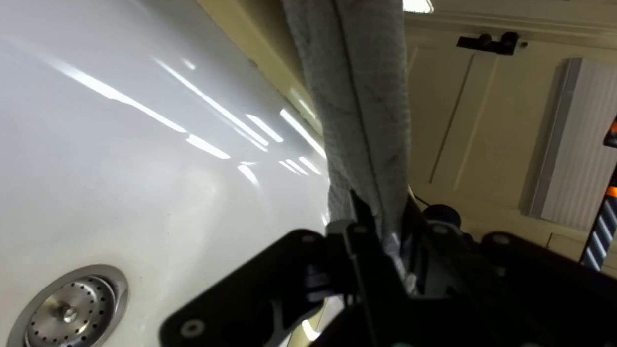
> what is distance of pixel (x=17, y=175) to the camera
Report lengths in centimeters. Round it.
26 centimeters
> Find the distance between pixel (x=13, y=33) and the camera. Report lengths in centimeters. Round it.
21 centimeters
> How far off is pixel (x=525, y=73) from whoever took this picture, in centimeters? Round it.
153 centimeters
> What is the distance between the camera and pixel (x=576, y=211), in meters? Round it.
1.32 meters
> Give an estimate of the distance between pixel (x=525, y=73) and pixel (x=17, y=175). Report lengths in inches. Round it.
69 inches
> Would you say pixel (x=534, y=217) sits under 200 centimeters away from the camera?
Yes
